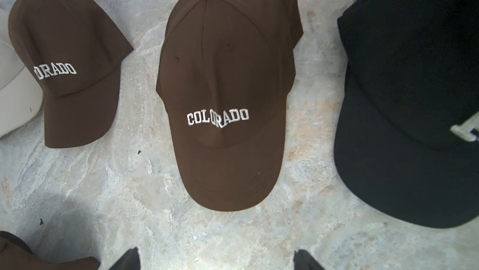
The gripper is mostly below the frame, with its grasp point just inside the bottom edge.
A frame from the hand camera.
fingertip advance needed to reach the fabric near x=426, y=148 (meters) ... 0.124
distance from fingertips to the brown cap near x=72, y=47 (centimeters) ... 34.7
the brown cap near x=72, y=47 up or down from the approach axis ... up
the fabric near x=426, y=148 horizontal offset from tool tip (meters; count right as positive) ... 0.213
